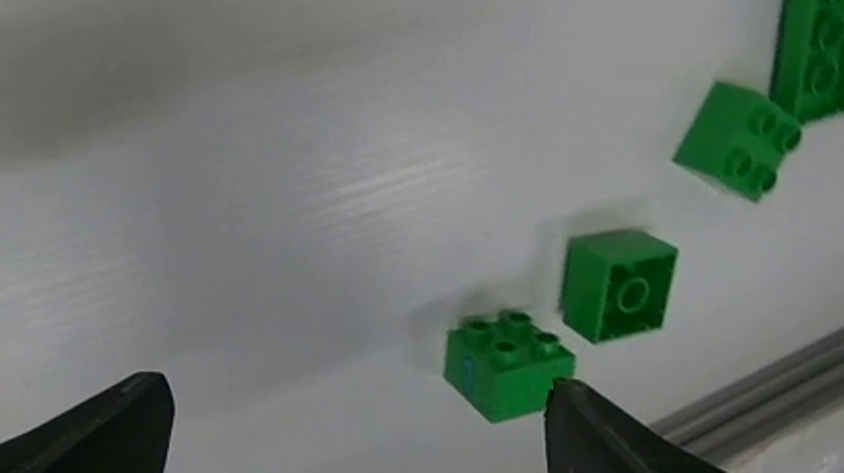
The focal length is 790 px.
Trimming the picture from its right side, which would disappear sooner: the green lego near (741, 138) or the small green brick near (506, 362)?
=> The green lego.
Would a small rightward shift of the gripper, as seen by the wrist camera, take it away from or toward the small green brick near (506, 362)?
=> Toward.
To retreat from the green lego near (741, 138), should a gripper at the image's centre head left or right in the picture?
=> Left.
